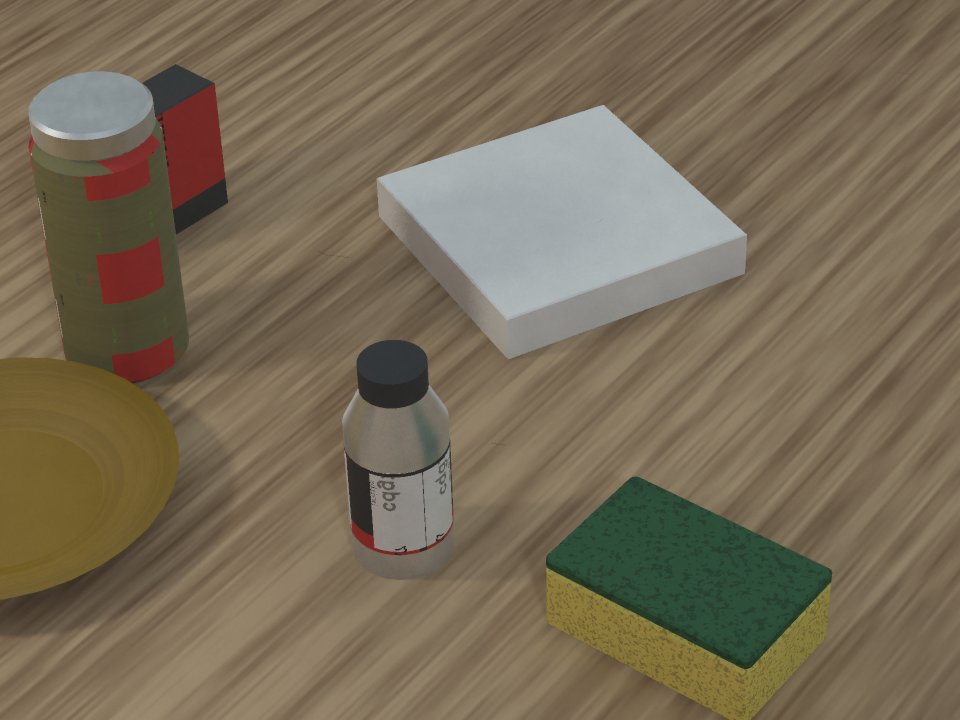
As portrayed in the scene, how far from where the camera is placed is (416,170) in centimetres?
124.3

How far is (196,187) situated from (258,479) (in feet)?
0.702

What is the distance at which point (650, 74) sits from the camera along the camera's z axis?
4.461 ft

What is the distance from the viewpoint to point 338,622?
1020mm

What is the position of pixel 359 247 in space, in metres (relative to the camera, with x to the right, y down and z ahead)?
(-0.063, -0.059, 1.235)

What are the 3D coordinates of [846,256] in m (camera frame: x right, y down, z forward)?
(0.189, -0.053, 1.218)

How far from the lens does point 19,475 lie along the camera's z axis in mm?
1094

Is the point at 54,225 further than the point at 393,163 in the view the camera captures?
No

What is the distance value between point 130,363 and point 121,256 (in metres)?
0.063

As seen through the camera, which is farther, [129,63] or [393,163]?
[129,63]

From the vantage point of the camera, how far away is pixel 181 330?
3.775ft

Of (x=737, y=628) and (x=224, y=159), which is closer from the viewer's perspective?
(x=737, y=628)

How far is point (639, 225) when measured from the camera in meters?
1.199

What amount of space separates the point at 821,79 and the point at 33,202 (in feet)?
1.473

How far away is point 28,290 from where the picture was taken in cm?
121.3

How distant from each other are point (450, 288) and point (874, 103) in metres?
0.293

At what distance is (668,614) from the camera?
37.93 inches
